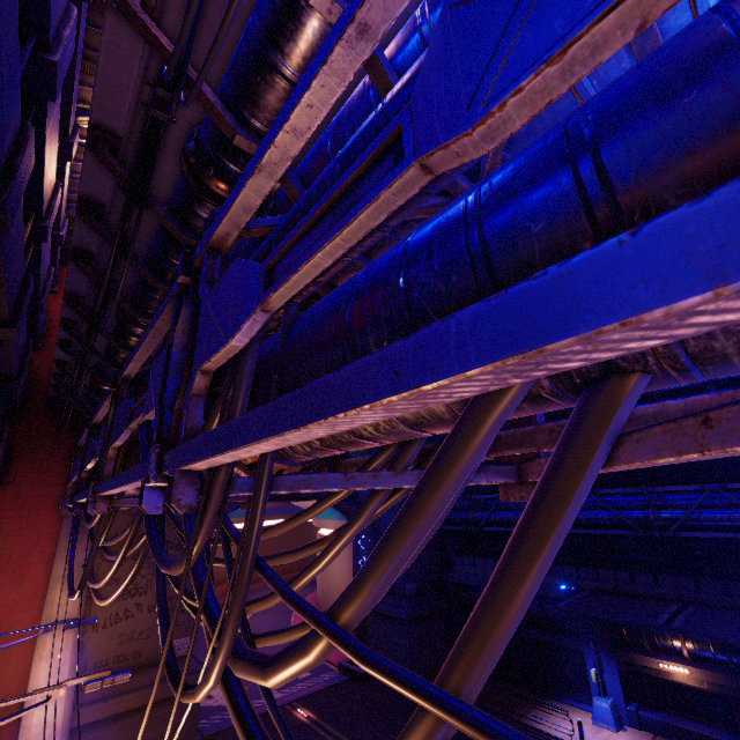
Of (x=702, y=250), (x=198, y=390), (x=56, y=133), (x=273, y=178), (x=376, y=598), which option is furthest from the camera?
(x=56, y=133)

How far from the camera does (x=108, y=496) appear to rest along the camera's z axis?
260 inches

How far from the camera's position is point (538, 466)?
244 cm

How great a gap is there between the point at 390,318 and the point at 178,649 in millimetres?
20190

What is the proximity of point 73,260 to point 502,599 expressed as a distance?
28.5ft

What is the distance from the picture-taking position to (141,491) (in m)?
3.80

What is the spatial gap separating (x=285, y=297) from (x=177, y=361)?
90.2 inches

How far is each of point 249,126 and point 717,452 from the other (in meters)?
4.61

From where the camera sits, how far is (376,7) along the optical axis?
1.97 m

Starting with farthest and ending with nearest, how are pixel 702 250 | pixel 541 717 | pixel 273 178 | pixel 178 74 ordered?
pixel 541 717 → pixel 178 74 → pixel 273 178 → pixel 702 250

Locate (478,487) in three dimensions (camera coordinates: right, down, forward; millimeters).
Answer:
(8396, 9114, 28734)

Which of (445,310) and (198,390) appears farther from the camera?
(198,390)

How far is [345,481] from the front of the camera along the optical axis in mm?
2918

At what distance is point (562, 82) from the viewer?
1.07 meters

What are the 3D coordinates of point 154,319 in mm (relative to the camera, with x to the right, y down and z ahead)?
(-3098, -723, 5316)

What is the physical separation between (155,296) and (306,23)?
542 cm

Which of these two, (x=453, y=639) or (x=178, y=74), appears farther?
(x=453, y=639)

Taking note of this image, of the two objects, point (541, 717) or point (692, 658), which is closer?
point (692, 658)

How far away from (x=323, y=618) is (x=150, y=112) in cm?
582

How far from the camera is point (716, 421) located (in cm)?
112

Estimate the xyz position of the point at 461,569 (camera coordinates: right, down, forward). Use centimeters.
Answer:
(636, 1381, 2561)

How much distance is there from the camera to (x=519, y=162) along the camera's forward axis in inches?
64.5

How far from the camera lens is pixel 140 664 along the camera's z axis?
14.9 metres
